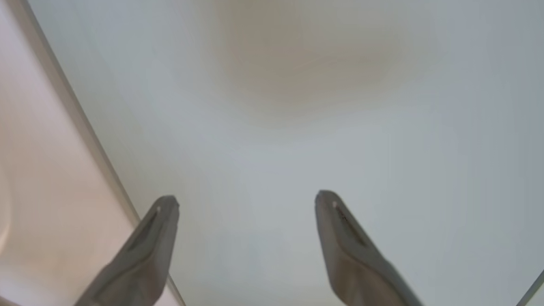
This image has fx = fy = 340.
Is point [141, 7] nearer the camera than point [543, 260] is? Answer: yep
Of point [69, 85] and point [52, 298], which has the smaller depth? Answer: point [69, 85]
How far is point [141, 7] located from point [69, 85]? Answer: 3.1 in
